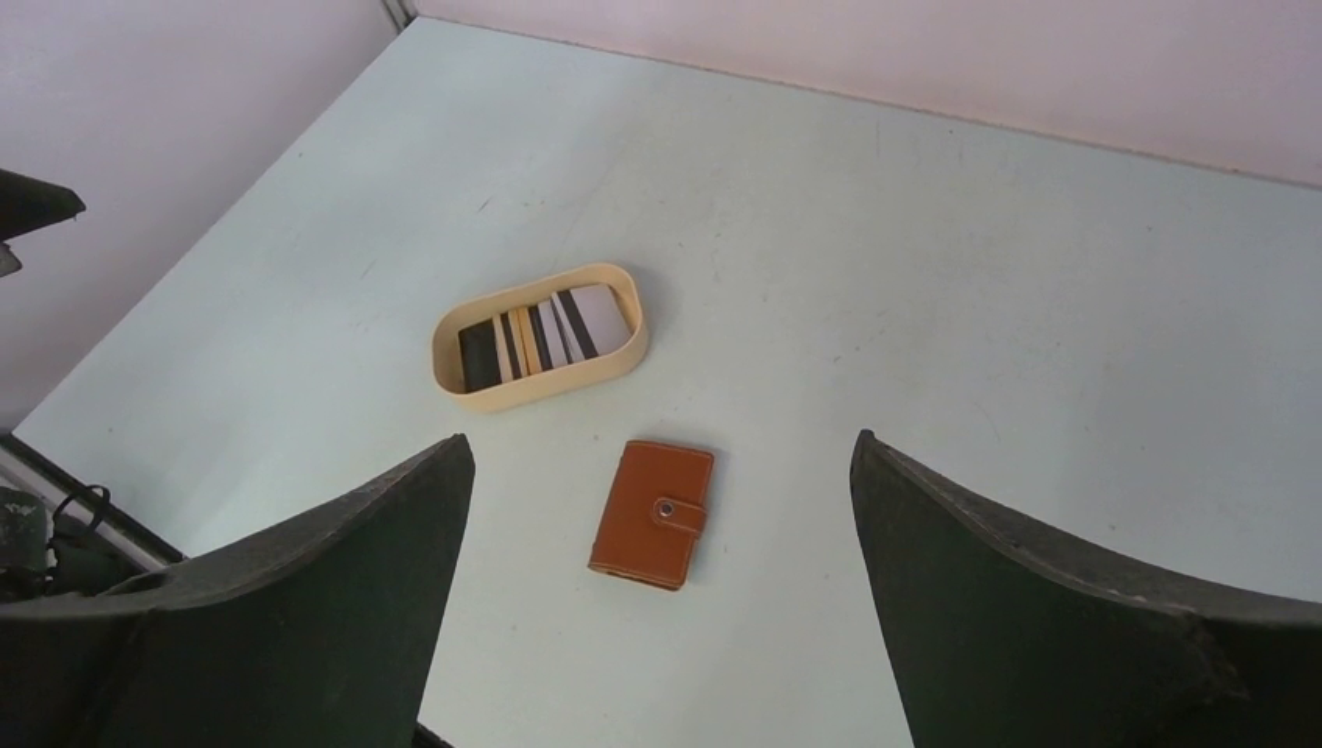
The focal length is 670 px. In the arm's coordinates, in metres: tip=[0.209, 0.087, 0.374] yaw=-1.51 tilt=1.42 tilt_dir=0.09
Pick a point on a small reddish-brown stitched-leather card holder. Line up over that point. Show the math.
Small reddish-brown stitched-leather card holder: pixel (653, 518)
Where the gripper would land: (756, 660)
Error right in the picture ≈ -0.068 m
Error up in the picture ≈ 0.098 m
Picture right, in the arm's axes = (cos(yaw), sin(yaw)) = (cos(-1.51), sin(-1.51)) = (0.061, -0.998)
Picture up, in the arm's axes = (-sin(yaw), cos(yaw)) = (0.998, 0.061)
Move = error right × picture right + error up × picture up = -0.068 × (0.061, -0.998) + 0.098 × (0.998, 0.061) = (0.094, 0.074) m
Goal = tip + move = (0.209, 0.087) + (0.094, 0.074) = (0.303, 0.161) m
Length of the move = √(0.094² + 0.074²) = 0.120 m
Lined up before moving (within 0.02 m)? 0.120 ≥ 0.02, so no
